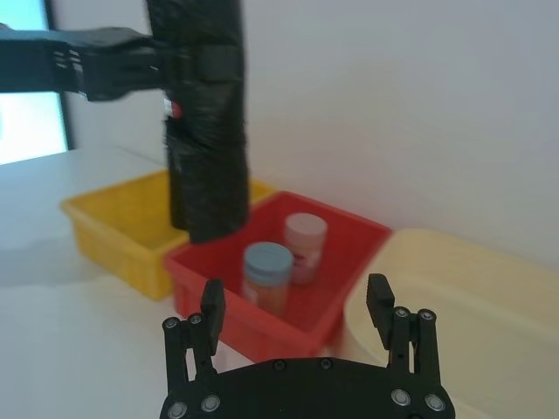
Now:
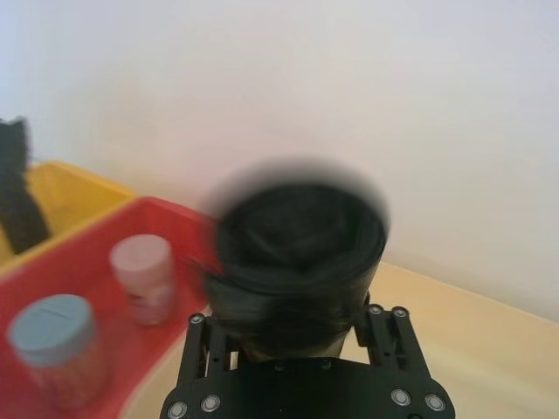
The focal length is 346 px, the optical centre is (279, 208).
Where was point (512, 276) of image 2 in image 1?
out of view
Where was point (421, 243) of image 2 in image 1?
[514, 238]
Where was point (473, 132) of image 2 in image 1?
out of view
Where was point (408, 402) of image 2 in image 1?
on the gripper
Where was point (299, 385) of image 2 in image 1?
on the gripper
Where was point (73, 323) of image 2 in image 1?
[285, 259]
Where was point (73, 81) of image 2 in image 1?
hidden
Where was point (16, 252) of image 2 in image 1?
[176, 226]
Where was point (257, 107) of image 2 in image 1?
[387, 127]
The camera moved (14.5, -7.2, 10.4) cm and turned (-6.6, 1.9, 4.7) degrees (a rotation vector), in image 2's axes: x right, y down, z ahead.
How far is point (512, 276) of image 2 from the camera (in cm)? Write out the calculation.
In image 1: out of view, so can't triangulate
Depth by eye ≈ 31.9 cm
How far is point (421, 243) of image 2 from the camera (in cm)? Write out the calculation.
In image 1: (514, 238)
Lens distortion: small
Without the rotation = (514, 238) rotated by (6.6, -1.9, -4.7) degrees = (498, 179)
Shift in x = 498 - 421 = 77 px
Pixels from centre = 498 - 279 = 219 px
Depth = (focal length × move right - pixels from centre × move ahead) / shift = (346 × 14.5 - 219 × 10.4) / 77 = (5017 - 2277.6) / 77 = 2739.4 / 77 = 35.6 cm
